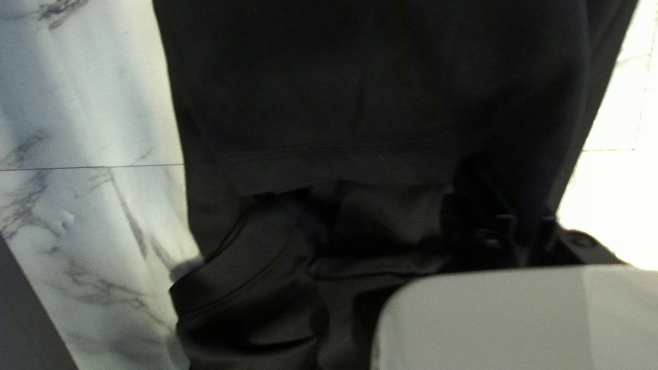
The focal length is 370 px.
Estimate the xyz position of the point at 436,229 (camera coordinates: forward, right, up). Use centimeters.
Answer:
(17.8, 5.0, -1.7)

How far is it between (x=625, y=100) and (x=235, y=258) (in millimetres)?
217

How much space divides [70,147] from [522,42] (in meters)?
0.283

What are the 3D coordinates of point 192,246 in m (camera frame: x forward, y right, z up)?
(0.266, -0.100, -0.037)

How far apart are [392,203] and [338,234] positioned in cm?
3.4

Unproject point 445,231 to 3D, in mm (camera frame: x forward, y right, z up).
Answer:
(143, 44, -14)

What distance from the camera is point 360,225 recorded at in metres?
0.184

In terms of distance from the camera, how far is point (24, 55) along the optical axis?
236 millimetres

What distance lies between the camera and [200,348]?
0.244m

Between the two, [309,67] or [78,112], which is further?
[78,112]

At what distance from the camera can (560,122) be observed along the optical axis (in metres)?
0.127

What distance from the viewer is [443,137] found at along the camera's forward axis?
5.93 inches

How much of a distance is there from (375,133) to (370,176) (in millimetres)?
20

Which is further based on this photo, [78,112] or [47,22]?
[78,112]

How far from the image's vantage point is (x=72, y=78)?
0.765ft

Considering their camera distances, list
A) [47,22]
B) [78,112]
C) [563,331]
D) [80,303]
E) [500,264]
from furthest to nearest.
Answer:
[80,303], [78,112], [47,22], [500,264], [563,331]

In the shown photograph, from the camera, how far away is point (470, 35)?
0.132 m

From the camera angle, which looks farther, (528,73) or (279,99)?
(279,99)

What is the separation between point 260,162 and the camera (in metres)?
0.175

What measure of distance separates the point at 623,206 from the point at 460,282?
14.4 centimetres

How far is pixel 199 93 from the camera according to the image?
6.61 inches

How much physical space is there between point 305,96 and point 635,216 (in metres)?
0.160

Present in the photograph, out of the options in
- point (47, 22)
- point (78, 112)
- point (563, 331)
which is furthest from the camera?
point (78, 112)
